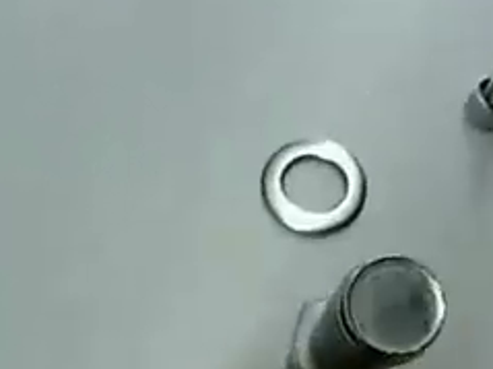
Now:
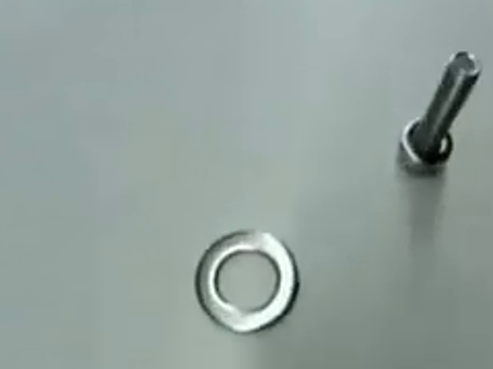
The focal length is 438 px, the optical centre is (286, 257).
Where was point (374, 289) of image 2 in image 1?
[436, 219]
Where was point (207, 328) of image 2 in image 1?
[266, 224]
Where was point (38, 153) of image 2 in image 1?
[112, 47]
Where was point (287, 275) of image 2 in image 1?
[355, 187]
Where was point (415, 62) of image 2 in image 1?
[483, 44]
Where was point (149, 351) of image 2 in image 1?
[197, 239]
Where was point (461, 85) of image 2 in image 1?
out of view
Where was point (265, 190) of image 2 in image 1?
[340, 113]
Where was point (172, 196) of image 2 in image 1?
[248, 102]
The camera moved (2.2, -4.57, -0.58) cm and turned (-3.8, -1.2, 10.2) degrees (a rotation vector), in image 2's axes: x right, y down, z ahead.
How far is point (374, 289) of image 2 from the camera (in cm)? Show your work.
Same point in image 1: (436, 219)
Lens distortion: too large to triangulate
Depth ≈ 15.7 cm
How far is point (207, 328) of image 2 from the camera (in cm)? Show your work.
Same point in image 1: (266, 224)
Lens distortion: small
Without the rotation = (266, 224) rotated by (3.8, 1.2, -10.2) degrees = (267, 198)
Shift in y = 198 − 328 = -130 px
Pixels from centre = 198 − 257 = -59 px
Depth = (focal length × move down − pixels from centre × move ahead) ÷ shift = (438 × (-4.57) − (-59) × (-0.58)) ÷ (-130) = (-2001.66 − 34.22) ÷ (-130) = -2035.88 ÷ (-130) = 15.7 cm
